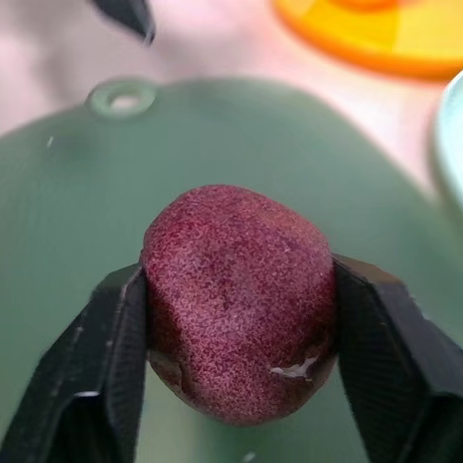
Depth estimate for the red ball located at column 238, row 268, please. 82 mm.
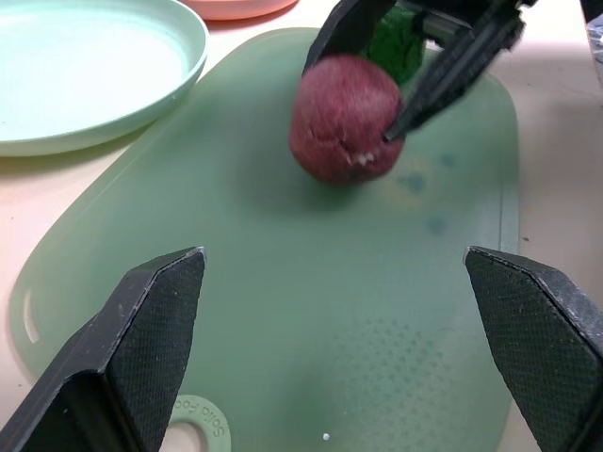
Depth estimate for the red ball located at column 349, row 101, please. 163 mm.
